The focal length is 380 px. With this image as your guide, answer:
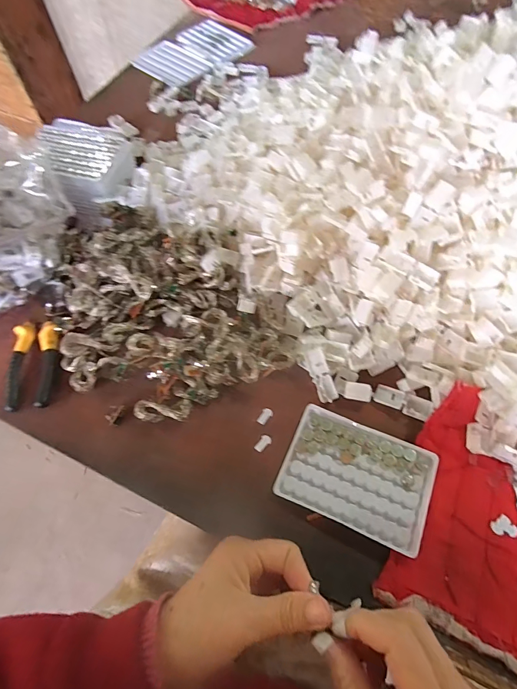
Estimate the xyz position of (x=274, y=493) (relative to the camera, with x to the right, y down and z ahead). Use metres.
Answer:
(0.015, 0.136, 0.347)

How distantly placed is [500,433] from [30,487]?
1.114 meters

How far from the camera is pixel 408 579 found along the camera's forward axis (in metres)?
0.316

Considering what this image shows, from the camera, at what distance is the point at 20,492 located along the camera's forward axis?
1.026 meters

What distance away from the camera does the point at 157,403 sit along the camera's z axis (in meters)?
0.386

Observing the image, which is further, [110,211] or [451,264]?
[110,211]

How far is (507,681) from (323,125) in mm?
553

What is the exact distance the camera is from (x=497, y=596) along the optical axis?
0.310 metres

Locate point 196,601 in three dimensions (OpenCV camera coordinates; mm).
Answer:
(-39, 162, 241)

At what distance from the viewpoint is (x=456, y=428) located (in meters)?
0.364

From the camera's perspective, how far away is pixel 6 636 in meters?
0.236

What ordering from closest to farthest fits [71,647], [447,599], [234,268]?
[71,647] < [447,599] < [234,268]

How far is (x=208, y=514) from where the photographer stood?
34.6 centimetres

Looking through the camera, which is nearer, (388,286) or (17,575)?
(388,286)

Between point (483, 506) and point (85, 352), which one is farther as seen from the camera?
point (85, 352)

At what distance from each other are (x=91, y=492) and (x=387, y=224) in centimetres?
101.1

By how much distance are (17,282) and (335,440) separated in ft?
1.191

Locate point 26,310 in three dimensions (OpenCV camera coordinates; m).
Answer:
(-0.266, -0.039, 0.437)

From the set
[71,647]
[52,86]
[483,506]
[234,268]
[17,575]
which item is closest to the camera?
[71,647]

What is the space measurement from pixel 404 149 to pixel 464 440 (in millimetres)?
303

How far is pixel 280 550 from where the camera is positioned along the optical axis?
0.874 feet

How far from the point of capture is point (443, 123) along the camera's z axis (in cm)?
39.8

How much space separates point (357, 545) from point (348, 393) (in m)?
0.138
